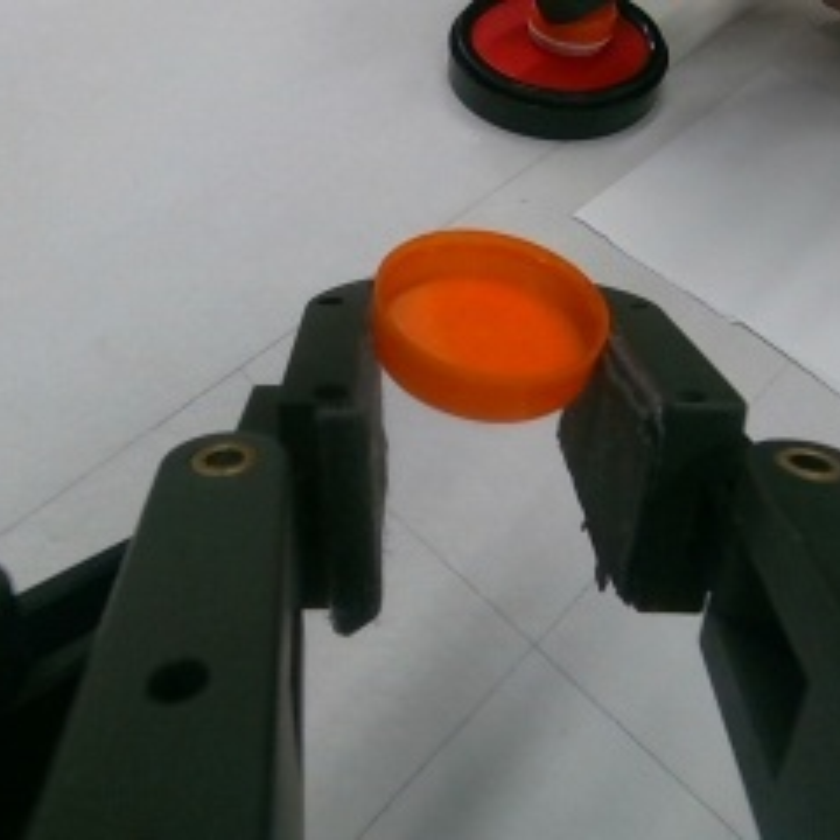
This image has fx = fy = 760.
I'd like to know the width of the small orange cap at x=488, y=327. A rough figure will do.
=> 3 cm.
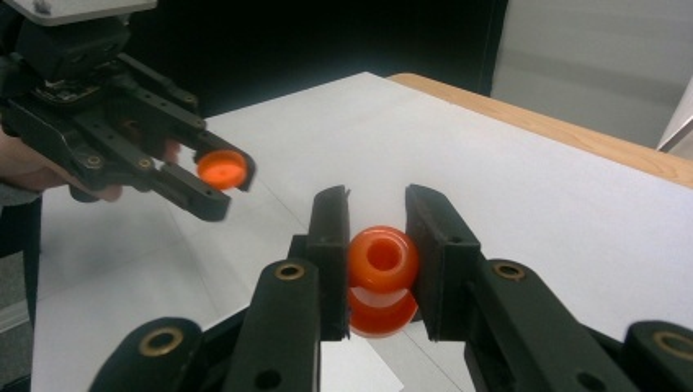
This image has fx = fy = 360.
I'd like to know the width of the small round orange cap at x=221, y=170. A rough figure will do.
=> 3 cm.
